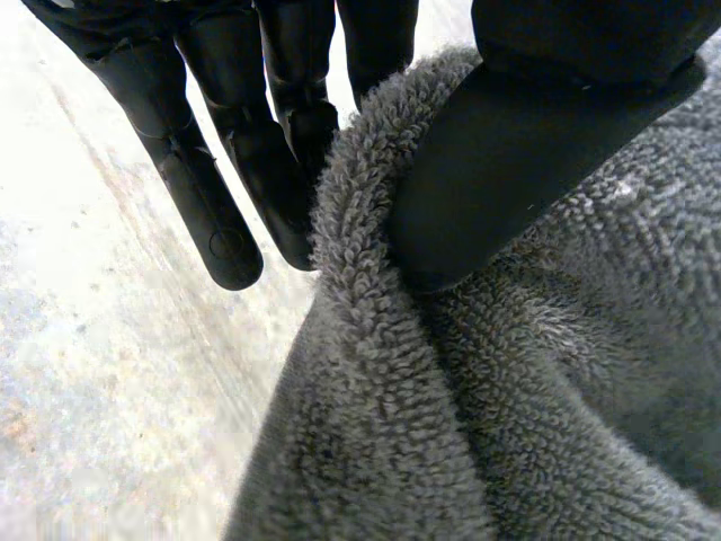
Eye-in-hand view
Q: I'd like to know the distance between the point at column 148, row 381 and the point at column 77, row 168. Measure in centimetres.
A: Roughly 34.3 cm in a straight line.
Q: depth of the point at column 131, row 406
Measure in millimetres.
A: Around 617 mm.
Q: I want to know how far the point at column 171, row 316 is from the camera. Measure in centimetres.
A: It's about 67.2 cm away.
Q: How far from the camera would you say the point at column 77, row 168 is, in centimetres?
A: 67.0 cm from the camera.
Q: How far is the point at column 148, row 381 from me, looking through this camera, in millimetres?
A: I'd say 636 mm.
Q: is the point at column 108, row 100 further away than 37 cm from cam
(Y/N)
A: Y
